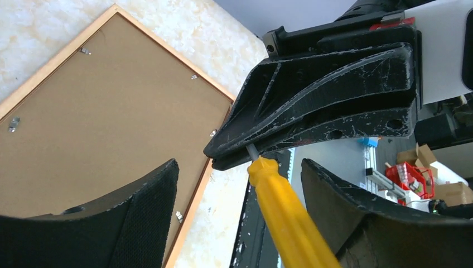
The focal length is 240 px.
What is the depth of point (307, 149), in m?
0.737
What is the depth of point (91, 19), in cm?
45.9
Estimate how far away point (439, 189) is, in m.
2.920
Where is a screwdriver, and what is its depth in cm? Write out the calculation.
Pixel: (284, 218)
Edge pixels: (266, 224), (301, 202)
Size in pixels = sqrt((301 - 266)**2 + (224 - 202)**2) = 41 px
Real size ~ 1.7 cm
Distance from the camera = focal length * real size / size in pixels = 240 * 1.7 / 41 = 10.0 cm
